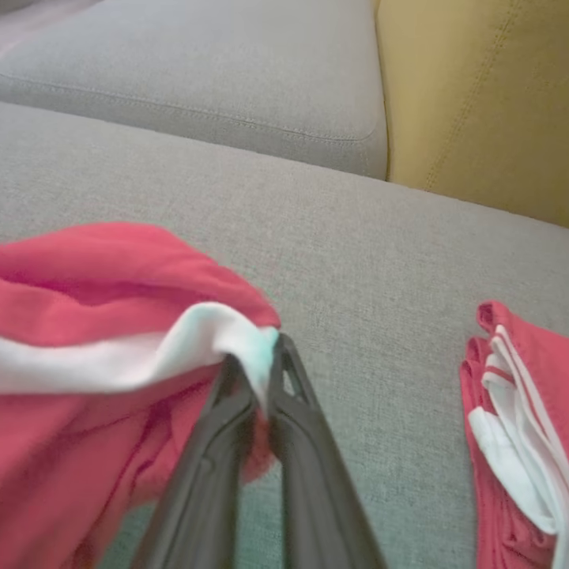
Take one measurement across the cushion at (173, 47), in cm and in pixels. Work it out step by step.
Actual size ≈ 48.3 cm
Endpoints: (59, 24), (381, 90)
Apparent size = √((381 - 59)² + (90 - 24)²) = 329 px
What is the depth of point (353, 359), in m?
0.194
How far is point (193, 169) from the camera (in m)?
0.299
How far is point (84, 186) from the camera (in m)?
0.259
